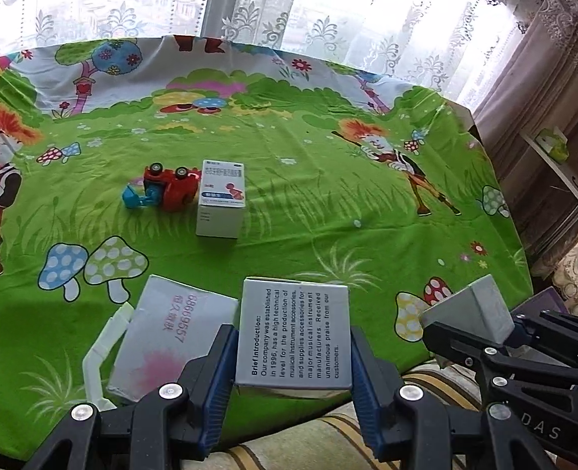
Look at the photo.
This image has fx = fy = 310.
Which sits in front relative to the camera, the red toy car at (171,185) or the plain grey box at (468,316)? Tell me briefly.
The plain grey box, by the look of it.

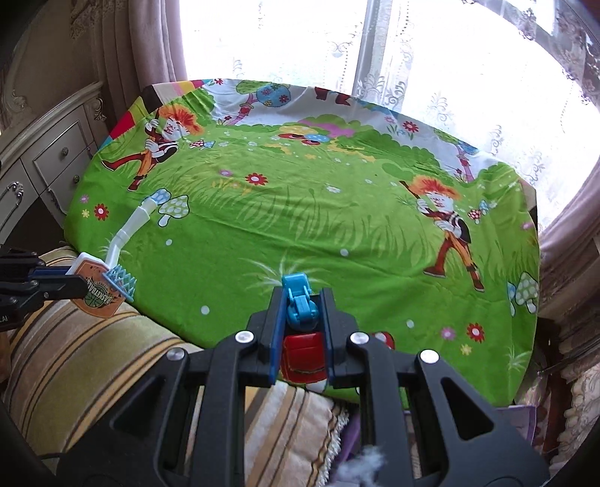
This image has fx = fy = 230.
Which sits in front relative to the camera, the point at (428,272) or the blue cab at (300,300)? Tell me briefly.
The blue cab at (300,300), by the look of it.

